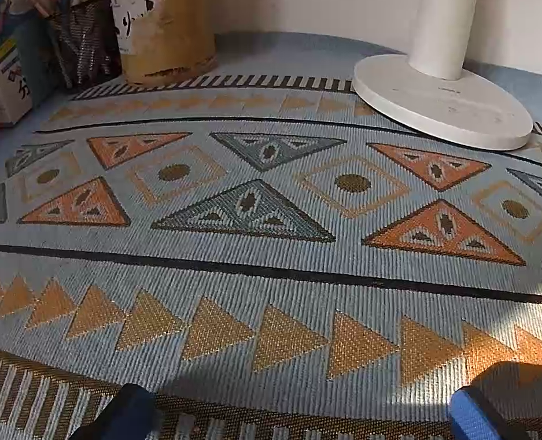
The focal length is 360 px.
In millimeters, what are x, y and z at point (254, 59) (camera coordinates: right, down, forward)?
(-18, -160, 329)

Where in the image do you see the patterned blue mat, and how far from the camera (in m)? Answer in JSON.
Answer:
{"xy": [303, 258], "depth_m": 0.149}

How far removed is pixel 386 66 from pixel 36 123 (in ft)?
1.05

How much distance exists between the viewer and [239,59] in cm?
33.2

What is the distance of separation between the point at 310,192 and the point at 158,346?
104 mm

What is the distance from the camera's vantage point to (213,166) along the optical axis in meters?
0.20

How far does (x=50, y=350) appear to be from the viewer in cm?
11.9

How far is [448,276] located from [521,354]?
4.7 cm

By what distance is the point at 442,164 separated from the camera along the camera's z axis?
200 millimetres

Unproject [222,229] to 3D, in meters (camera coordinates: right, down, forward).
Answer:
(-0.022, 0.004, 0.163)

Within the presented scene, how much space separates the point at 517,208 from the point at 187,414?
200 millimetres

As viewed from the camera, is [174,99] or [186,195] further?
[174,99]

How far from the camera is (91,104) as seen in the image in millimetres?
288

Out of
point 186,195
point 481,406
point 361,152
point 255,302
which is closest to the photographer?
point 481,406

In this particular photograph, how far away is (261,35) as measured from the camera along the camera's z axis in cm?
35.1

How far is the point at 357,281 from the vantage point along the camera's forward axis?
13.9cm

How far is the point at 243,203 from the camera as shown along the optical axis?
6.89 inches

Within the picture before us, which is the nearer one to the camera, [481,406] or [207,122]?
[481,406]

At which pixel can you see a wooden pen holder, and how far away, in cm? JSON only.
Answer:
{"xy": [164, 21], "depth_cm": 25.6}

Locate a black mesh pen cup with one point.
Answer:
(80, 44)
